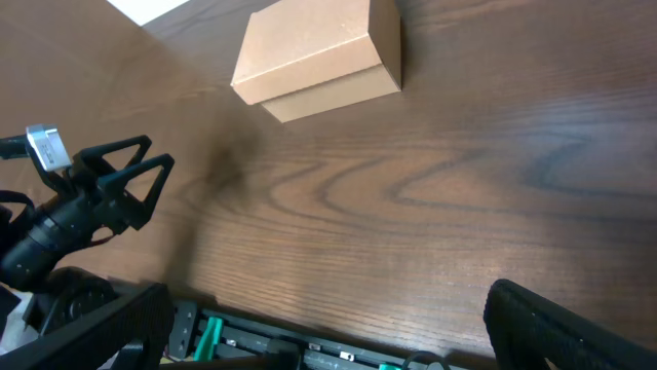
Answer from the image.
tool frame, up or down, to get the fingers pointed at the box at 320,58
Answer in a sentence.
In the tool frame, the vertical direction toward the box at 320,58 is up.
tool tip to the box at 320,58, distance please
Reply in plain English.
Straight-line range from the fingertips to the box at 320,58: 12.8 in.
